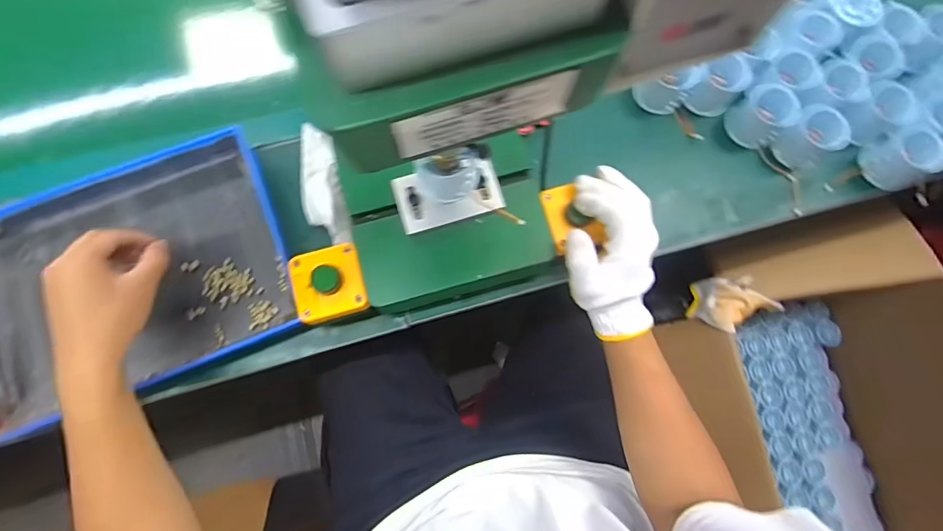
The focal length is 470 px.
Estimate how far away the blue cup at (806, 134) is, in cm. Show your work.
Edges: (785, 167), (840, 113)
True size ≈ 9.1 cm
Size in pixels = √((840 − 785)² + (167 − 113)²) = 77 px
Depth = focal length × true size ÷ size in pixels = 470 × 9.1 ÷ 77 = 55.5 cm
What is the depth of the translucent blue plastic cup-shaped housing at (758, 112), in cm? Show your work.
Edges: (730, 138), (792, 91)
True size ≈ 9.1 cm
Size in pixels = √((792 − 730)² + (138 − 91)²) = 78 px
Depth = focal length × true size ÷ size in pixels = 470 × 9.1 ÷ 78 = 54.8 cm
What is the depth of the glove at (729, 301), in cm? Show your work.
Edges: (686, 311), (783, 307)
True size ≈ 17.3 cm
Size in pixels = √((783 − 686)² + (311 − 307)²) = 97 px
Depth = focal length × true size ÷ size in pixels = 470 × 17.3 ÷ 97 = 83.8 cm
